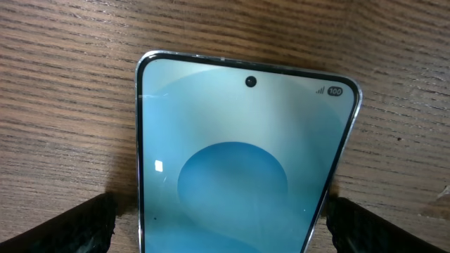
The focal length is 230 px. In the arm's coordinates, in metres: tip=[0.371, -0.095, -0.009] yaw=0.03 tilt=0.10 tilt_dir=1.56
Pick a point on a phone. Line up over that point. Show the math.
Phone: at (244, 123)
Spot straight below the gripper: (223, 207)
Gap right in the picture ≈ 0.007 m
Gap up in the picture ≈ 0.038 m
Picture right, in the arm's axes = (cos(yaw), sin(yaw)) = (cos(0.03), sin(0.03)) = (1.000, 0.030)
Picture up, in the arm's axes = (-sin(yaw), cos(yaw)) = (-0.030, 1.000)
Move = gap right * picture right + gap up * picture up = 0.007 * (1.000, 0.030) + 0.038 * (-0.030, 1.000) = (0.006, 0.038) m
Goal = tip + move = (0.371, -0.095) + (0.006, 0.038) = (0.377, -0.057) m
Length of the move = sqrt(0.006^2 + 0.038^2) = 0.038 m
Already lined up (within 0.02 m)? 0.038 >= 0.02, so no
